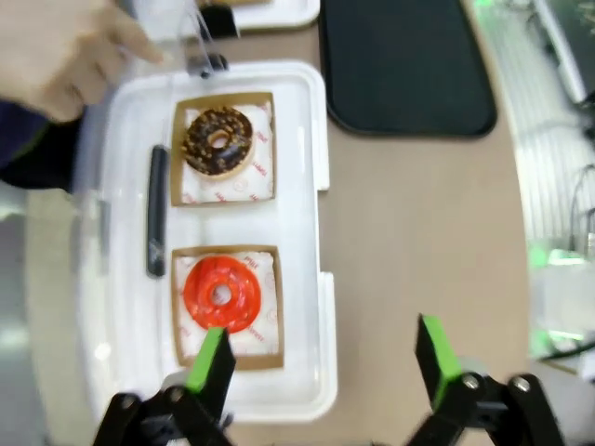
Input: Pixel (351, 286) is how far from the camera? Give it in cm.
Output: approximately 41.0 cm
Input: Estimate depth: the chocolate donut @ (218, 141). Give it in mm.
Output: approximately 418 mm
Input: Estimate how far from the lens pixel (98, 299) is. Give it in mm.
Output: approximately 383 mm
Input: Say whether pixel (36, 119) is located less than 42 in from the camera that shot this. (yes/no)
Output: yes
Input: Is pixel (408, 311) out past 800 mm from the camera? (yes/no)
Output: no
